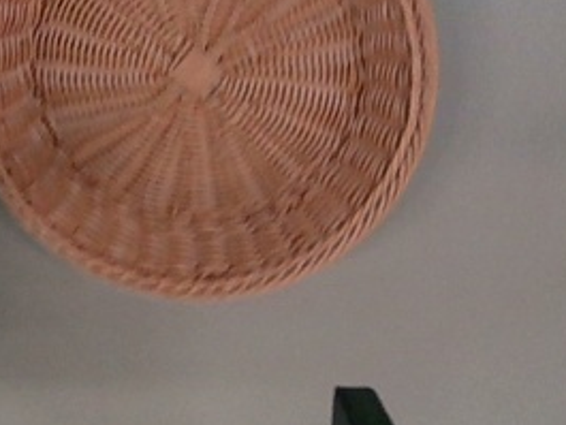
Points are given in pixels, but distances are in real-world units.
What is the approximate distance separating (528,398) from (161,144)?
34.9 cm

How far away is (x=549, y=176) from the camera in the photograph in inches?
23.97

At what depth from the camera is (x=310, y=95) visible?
1.816ft

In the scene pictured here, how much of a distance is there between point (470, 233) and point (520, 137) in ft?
0.253

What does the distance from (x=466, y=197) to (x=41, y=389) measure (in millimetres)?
356

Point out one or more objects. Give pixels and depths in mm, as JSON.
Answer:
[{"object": "basket", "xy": [199, 65], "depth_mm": 538}]

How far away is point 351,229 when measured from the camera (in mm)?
553

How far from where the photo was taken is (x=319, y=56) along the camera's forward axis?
0.543 m

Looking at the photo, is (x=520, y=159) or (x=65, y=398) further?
(x=65, y=398)

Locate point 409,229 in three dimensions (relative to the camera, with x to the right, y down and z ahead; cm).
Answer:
(8.8, 1.1, 61.8)

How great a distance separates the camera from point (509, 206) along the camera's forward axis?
616 mm

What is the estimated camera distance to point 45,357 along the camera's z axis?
0.640 meters

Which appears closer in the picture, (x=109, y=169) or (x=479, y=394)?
(x=109, y=169)

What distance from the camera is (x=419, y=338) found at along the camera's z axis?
65.5 cm

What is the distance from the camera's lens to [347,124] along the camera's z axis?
1.846ft

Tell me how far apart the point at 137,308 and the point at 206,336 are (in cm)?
5.7

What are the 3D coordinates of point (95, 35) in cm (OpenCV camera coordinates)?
(-12.3, -11.6, 52.6)

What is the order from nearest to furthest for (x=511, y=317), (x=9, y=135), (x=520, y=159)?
(x=9, y=135), (x=520, y=159), (x=511, y=317)
